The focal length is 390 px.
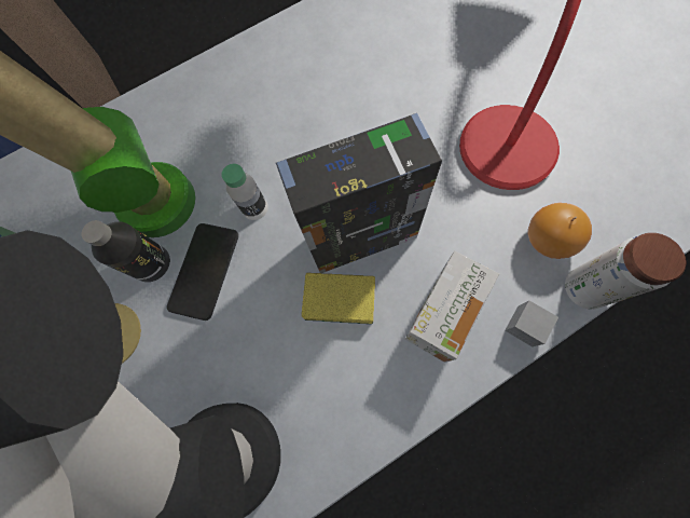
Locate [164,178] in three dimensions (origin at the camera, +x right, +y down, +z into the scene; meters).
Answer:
(-0.277, -0.123, 0.592)

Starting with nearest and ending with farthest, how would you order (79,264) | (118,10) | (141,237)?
(79,264), (141,237), (118,10)

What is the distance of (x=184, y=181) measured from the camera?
2.004ft

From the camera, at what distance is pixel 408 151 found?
15.47 inches

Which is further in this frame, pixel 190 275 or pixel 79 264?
pixel 190 275

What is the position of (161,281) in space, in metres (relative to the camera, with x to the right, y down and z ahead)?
(-0.284, 0.034, 0.598)

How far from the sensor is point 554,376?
1373mm

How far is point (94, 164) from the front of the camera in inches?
18.17

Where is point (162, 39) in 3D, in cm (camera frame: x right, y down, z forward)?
(-93.3, -112.0, 197.2)

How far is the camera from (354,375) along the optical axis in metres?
0.538

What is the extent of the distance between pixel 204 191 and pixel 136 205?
124mm

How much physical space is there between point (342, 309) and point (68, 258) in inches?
14.22

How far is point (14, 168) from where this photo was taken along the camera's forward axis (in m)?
0.678

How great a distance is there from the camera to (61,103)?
0.411 metres

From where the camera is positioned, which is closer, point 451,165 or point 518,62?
point 451,165

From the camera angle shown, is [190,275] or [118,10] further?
[118,10]

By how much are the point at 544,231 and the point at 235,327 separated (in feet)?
1.495

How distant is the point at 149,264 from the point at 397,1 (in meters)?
0.660

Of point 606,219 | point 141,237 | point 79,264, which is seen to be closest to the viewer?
point 79,264

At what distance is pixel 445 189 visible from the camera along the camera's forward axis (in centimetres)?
61.7

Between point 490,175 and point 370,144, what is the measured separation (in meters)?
0.283

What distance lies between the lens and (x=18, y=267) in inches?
7.36

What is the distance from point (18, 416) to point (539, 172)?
2.125ft
